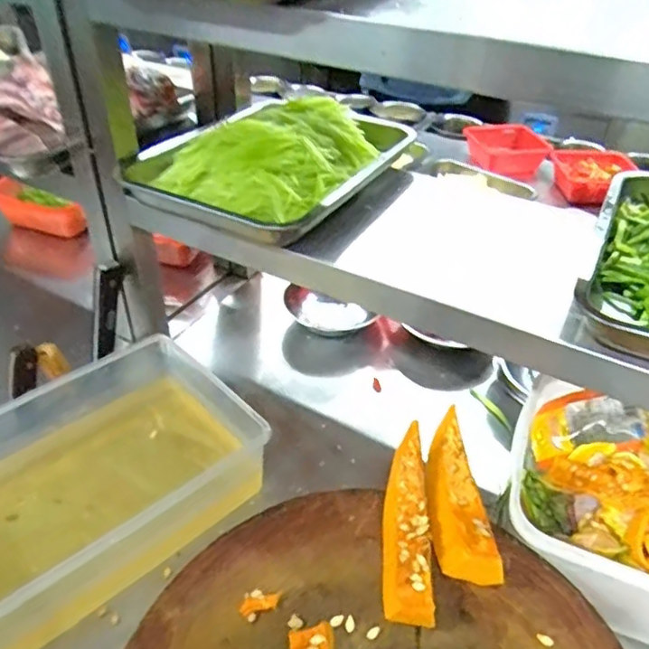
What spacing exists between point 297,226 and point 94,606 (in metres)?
0.431

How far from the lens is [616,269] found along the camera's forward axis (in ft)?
1.972

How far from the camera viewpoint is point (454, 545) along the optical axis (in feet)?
1.675

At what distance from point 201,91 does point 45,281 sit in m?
0.438

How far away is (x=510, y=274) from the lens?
31.81 inches

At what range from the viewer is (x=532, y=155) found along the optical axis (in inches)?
62.46

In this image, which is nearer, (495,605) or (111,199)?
(495,605)

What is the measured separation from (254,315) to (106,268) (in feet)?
1.019

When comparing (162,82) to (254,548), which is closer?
(254,548)

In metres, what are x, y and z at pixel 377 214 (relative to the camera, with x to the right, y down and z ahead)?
(0.068, -0.142, 0.764)

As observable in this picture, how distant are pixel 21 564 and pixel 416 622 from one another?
0.423m

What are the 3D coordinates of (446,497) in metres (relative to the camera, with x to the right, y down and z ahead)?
(0.114, 0.162, 0.552)

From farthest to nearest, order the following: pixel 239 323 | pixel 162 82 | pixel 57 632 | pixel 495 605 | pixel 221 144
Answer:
pixel 239 323 → pixel 162 82 → pixel 221 144 → pixel 57 632 → pixel 495 605

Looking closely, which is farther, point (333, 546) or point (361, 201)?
point (361, 201)

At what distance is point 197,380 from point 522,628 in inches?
19.13

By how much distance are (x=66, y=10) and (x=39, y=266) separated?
0.553 meters

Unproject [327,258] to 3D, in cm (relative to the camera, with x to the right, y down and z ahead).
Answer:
(0.4, -7.4, 65.4)

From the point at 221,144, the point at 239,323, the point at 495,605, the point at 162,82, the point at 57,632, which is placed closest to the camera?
the point at 495,605

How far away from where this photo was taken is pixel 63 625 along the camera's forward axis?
0.555 meters

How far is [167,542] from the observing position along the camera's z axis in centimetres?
60.5

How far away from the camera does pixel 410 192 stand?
0.828 m

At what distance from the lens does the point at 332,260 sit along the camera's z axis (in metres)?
0.655

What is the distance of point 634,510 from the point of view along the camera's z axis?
60.2 centimetres
